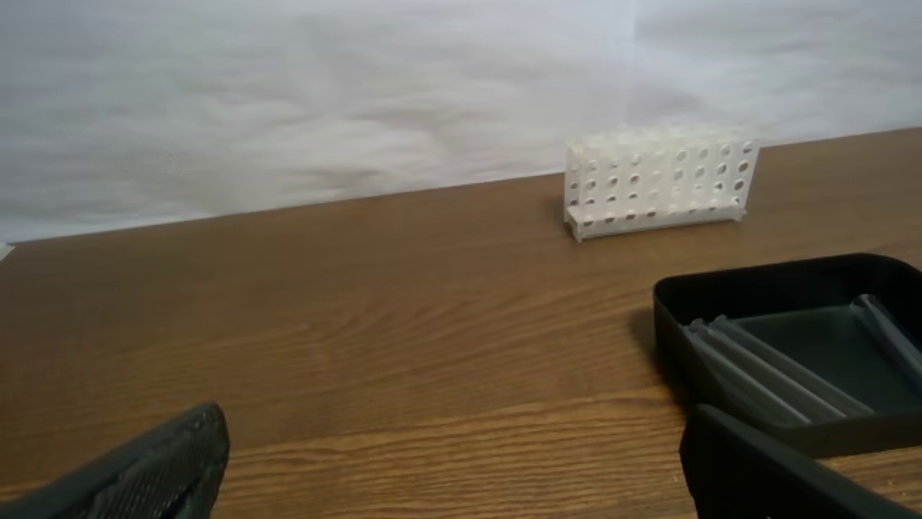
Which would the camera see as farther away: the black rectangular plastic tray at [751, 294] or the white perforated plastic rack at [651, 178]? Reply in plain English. Seen from the camera, of the black rectangular plastic tray at [751, 294] and the white perforated plastic rack at [651, 178] the further one is the white perforated plastic rack.
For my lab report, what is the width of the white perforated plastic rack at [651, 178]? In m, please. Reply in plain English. The physical width of the white perforated plastic rack at [651, 178] comes out to 0.096 meters.
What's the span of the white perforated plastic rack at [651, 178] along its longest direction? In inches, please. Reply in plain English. Along its longest axis, the white perforated plastic rack at [651, 178] measures 7.2 inches.
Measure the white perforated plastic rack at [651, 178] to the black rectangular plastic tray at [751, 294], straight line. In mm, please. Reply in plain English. The Euclidean distance from the white perforated plastic rack at [651, 178] to the black rectangular plastic tray at [751, 294] measures 153 millimeters.
